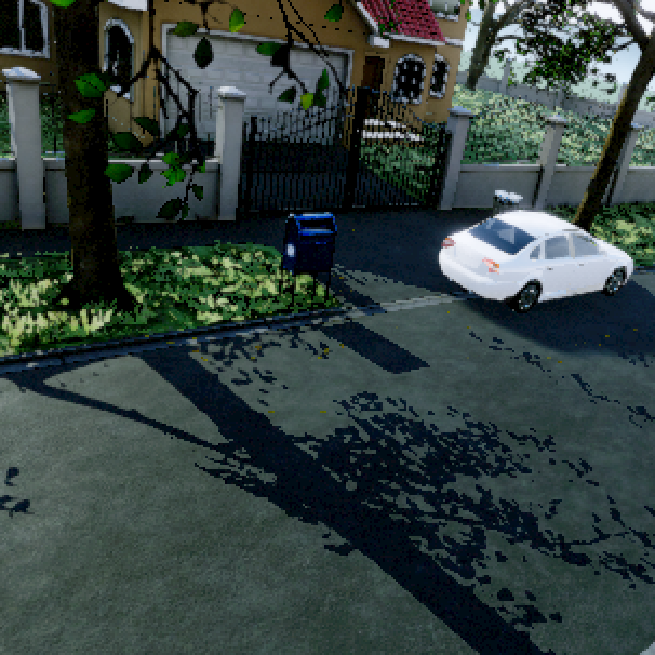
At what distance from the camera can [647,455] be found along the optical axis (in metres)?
8.42

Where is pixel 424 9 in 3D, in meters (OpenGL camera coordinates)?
(3.66, 11.51, -24.95)

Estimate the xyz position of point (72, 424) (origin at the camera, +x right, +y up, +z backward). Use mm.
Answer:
(-2620, -1043, -7889)

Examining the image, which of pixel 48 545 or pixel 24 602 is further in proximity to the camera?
pixel 48 545

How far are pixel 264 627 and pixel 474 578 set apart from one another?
6.42 ft

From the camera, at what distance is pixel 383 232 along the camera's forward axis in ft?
49.2

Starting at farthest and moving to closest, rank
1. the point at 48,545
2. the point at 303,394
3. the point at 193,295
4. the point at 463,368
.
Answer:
1. the point at 193,295
2. the point at 463,368
3. the point at 303,394
4. the point at 48,545

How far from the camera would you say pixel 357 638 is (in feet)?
18.4

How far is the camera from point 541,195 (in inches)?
752

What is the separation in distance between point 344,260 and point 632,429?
6.29 m

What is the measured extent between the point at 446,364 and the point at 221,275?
4.12m

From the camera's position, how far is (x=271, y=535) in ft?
21.7

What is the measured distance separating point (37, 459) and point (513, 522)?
15.7ft

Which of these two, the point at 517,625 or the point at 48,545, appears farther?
the point at 48,545

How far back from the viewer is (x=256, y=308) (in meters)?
11.0

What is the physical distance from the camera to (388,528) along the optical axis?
6.81 meters

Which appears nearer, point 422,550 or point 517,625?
point 517,625

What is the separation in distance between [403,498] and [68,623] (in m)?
3.21

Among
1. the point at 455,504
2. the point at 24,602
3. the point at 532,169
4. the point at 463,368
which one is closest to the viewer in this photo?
the point at 24,602

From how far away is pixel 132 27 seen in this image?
16.6 metres

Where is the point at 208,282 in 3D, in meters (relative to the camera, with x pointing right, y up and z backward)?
(-1.80, 0.71, -11.55)

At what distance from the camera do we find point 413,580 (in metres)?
6.22

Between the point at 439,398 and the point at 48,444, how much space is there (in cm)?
458
